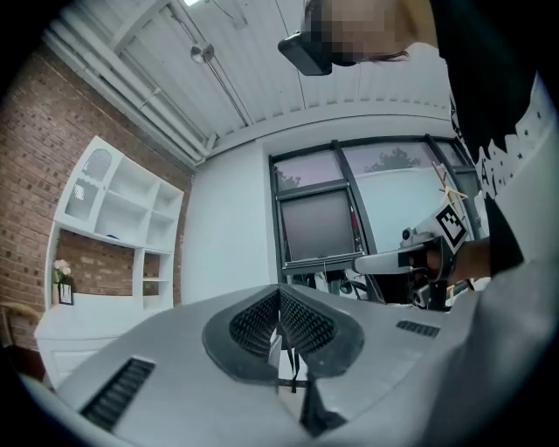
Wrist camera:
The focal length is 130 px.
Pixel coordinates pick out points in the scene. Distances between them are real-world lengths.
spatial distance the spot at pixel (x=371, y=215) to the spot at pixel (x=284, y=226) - 0.94 metres
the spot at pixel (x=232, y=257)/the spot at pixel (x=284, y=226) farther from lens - The spot at pixel (x=284, y=226)
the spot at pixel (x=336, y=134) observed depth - 1.43 metres
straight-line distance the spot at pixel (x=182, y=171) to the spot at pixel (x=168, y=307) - 1.70 metres
